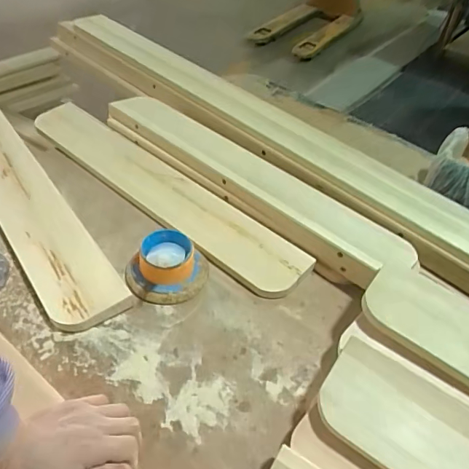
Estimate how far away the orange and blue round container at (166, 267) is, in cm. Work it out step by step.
Edges: (125, 268), (208, 268)
Actual size ≈ 11.3 cm
Apparent size = 208 - 125 = 83 px
Focal length ≈ 430 px
Distance = focal length · actual size / apparent size = 430 · 11.3 / 83 = 58.5 cm
